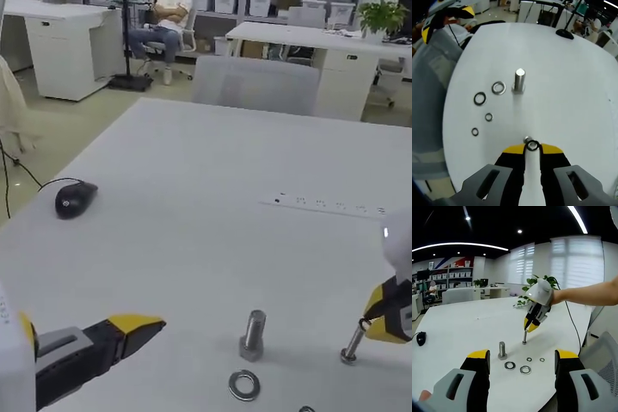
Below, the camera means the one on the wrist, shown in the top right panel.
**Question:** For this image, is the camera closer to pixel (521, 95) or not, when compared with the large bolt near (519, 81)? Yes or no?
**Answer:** no

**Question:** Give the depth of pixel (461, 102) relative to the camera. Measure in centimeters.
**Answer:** I'd say 20.7 cm.

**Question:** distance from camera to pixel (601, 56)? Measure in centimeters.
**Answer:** 33.0 cm.

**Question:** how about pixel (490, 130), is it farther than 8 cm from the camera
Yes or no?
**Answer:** yes

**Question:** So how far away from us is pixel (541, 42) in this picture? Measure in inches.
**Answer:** I'd say 11.7 in.

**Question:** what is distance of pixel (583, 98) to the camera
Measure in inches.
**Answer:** 8.5 in.

